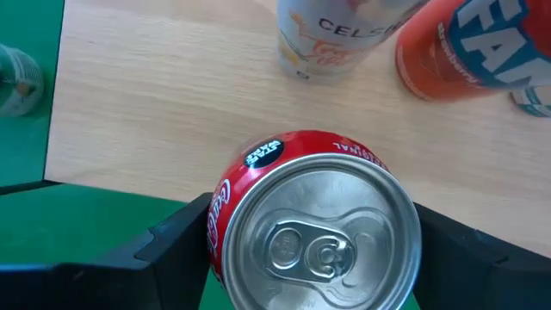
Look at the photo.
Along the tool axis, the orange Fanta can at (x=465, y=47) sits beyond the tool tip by 3 centimetres.
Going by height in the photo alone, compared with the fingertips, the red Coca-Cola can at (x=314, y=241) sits lower.
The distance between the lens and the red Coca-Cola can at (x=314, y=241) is 8 centimetres.
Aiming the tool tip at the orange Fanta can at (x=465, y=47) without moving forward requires 7 centimetres right and 6 centimetres up.
